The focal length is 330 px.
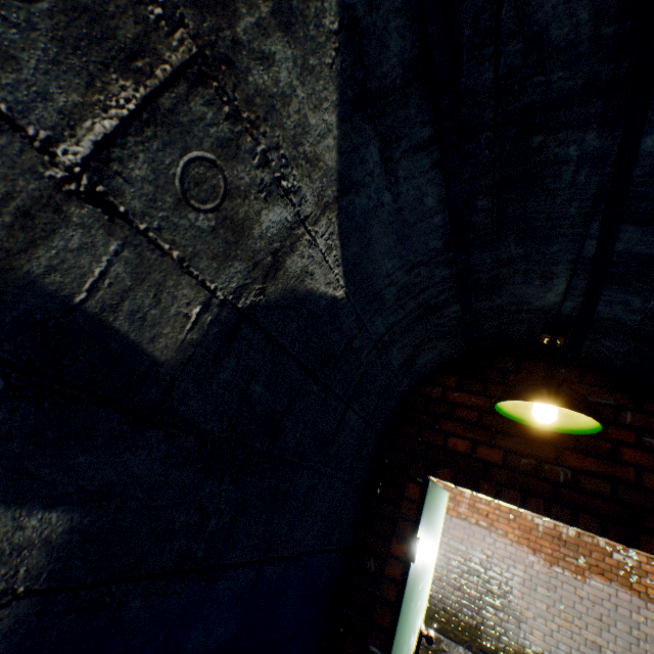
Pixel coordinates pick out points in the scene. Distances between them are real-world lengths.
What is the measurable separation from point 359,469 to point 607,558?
5548 mm

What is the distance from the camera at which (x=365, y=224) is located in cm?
112

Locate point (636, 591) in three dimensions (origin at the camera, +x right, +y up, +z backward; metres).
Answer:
(4.33, -3.70, -4.58)

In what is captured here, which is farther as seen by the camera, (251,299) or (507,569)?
(507,569)

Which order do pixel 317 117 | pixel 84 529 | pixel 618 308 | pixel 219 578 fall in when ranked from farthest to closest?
pixel 618 308 → pixel 219 578 → pixel 317 117 → pixel 84 529

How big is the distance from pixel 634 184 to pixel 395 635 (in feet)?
7.60

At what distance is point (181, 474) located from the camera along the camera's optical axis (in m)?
0.84

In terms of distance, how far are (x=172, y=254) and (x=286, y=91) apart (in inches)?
18.0

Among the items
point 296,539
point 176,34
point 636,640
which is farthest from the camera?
point 636,640

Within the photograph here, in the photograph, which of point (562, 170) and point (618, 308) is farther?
point (618, 308)

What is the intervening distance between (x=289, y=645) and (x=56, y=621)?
4.06 feet

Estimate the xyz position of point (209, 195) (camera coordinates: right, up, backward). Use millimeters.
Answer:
(-267, 299, -745)

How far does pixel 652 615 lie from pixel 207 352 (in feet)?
23.1

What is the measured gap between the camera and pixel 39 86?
489mm

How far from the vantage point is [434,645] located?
505 cm

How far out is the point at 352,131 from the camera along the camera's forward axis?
89cm

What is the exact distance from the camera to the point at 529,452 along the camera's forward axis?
72.8 inches

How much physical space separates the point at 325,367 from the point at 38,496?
0.93 m

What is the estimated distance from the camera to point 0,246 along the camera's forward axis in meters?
0.49

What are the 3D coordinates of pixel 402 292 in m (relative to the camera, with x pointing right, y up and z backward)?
(0.34, 0.16, -1.48)

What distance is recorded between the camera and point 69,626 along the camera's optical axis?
65 centimetres

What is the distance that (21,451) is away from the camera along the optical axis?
1.81 ft

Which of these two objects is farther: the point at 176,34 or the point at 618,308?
the point at 618,308
